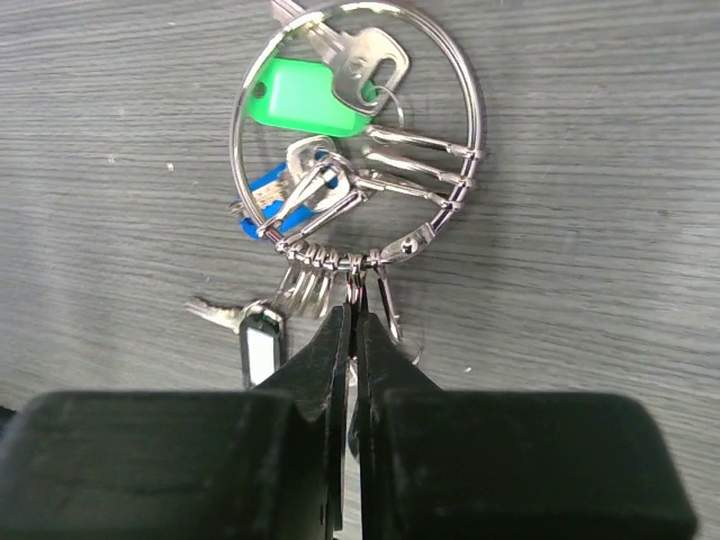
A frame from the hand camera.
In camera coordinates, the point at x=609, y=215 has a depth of 13 centimeters.
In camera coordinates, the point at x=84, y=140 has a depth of 20 centimeters.
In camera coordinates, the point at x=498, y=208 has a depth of 14 centimeters.
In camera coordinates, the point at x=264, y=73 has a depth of 15 centimeters.
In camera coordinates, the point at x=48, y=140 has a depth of 21 centimeters.
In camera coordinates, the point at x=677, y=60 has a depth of 11 centimeters.
